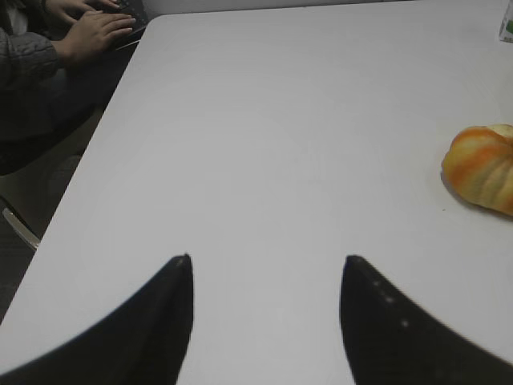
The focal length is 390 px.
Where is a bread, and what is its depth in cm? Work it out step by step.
Position in the image: (483, 168)
Endpoints: (477, 126), (477, 205)
Size in the image = 205 - 126 = 79 px
True size ≈ 7.0 cm
Distance from the camera = focal length · true size / size in the image = 390 · 7.0 / 79 = 34.6 cm
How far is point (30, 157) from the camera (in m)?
0.856
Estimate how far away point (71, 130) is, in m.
0.895
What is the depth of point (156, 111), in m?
0.512
